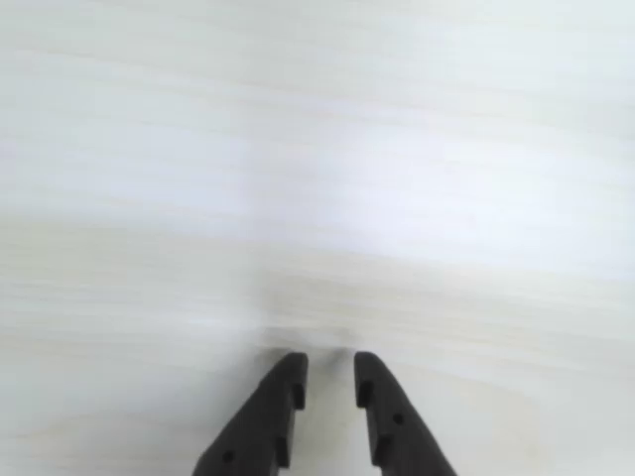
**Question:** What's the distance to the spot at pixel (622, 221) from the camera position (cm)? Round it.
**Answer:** 13

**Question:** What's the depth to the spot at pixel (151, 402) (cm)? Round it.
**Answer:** 12

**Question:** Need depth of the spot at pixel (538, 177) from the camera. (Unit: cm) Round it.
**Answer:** 12

